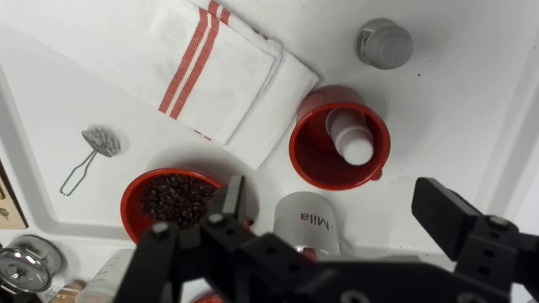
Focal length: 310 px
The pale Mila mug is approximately 8 cm in width.
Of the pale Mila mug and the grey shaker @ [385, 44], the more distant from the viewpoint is the pale Mila mug.
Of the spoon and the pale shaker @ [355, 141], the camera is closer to the pale shaker.
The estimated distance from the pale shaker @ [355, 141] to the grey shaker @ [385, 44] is 9 cm.
